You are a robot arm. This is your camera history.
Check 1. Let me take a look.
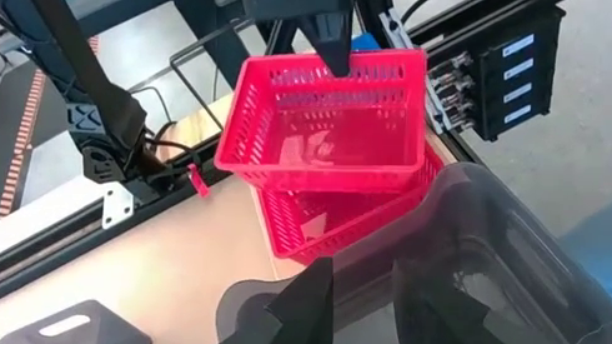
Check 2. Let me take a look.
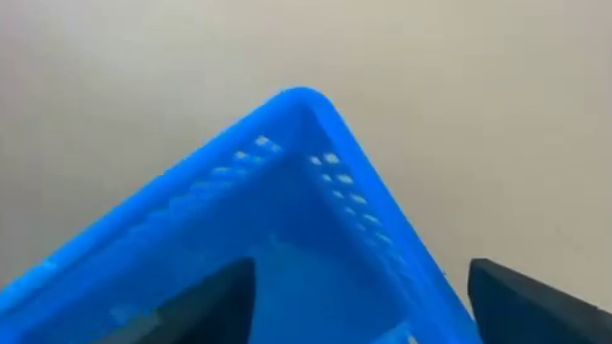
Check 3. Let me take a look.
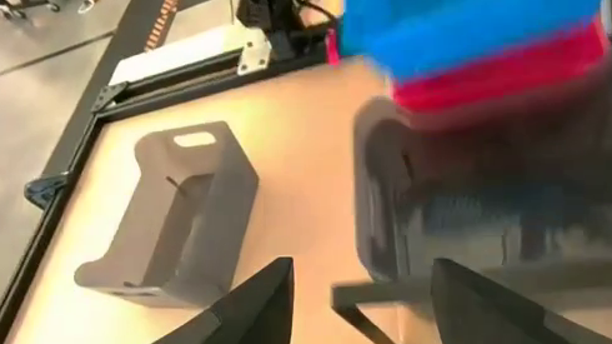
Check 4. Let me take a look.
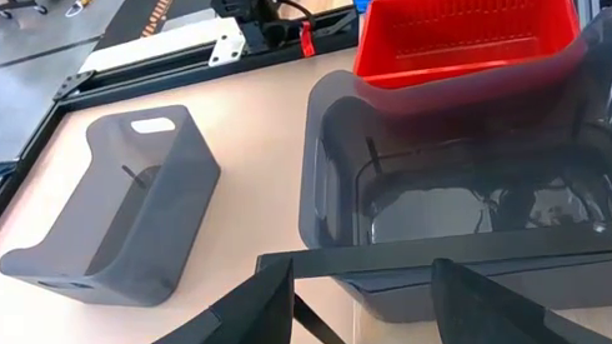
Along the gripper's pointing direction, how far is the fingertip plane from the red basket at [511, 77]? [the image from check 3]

About 7.8 in along the axis.

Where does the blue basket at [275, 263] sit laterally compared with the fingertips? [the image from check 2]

Roughly 1.2 in left for the blue basket at [275, 263].

